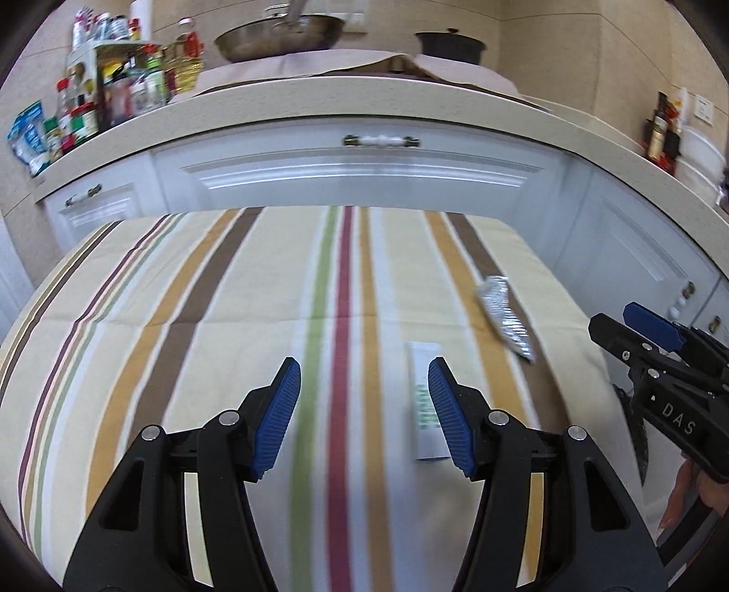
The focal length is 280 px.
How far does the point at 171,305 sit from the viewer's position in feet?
0.731

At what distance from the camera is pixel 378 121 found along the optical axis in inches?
14.51

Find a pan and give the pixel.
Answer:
[278, 36]

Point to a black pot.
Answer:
(449, 46)

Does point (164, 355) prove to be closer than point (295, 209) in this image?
Yes

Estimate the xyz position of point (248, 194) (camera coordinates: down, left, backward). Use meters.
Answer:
(-0.169, 0.200, -0.427)

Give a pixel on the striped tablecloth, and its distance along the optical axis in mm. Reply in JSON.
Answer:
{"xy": [182, 318], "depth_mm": 212}

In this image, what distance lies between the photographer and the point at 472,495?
0.399 feet

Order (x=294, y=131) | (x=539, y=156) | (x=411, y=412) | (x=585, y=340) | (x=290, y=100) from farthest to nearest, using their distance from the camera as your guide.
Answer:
(x=539, y=156) → (x=294, y=131) → (x=290, y=100) → (x=585, y=340) → (x=411, y=412)

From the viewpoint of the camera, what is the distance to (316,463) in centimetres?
13.8

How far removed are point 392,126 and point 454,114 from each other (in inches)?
3.99

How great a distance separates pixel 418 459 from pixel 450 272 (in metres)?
0.184

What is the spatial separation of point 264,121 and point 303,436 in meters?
0.409

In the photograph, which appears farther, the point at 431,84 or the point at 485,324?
the point at 431,84

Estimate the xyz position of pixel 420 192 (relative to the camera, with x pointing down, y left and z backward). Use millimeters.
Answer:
(-179, -96, -468)

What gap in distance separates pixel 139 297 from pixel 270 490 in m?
0.240

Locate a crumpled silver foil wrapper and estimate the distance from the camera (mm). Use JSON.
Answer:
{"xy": [503, 316], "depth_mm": 209}

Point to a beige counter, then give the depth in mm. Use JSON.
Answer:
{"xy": [318, 98], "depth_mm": 323}

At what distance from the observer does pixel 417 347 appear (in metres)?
0.199

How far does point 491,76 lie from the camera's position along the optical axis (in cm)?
45.3

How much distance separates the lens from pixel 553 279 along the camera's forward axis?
0.897 ft

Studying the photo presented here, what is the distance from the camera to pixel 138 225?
35.2cm
